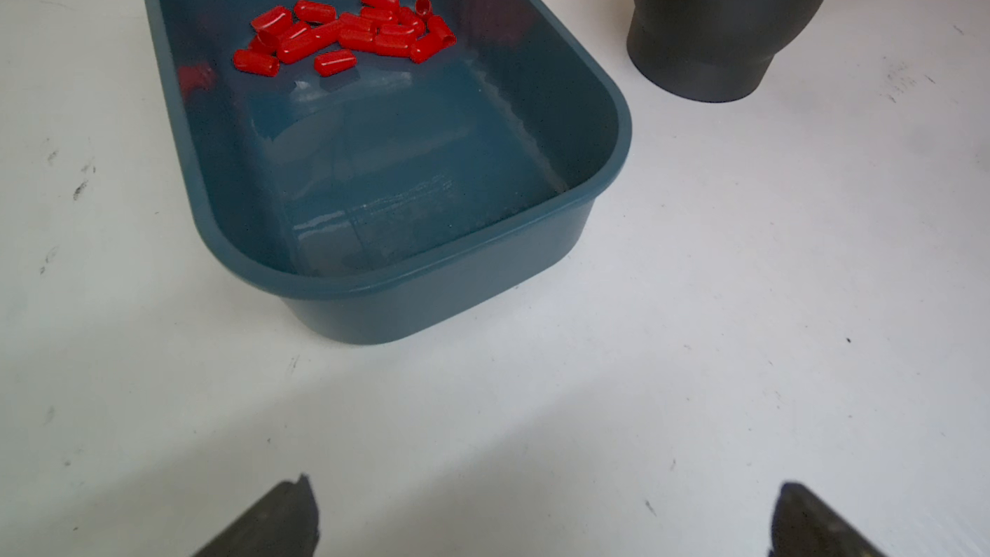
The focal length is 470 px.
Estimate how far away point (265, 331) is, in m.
0.197
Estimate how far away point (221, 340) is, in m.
0.194
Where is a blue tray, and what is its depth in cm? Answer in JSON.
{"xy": [396, 185], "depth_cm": 24.5}
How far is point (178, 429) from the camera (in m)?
0.174
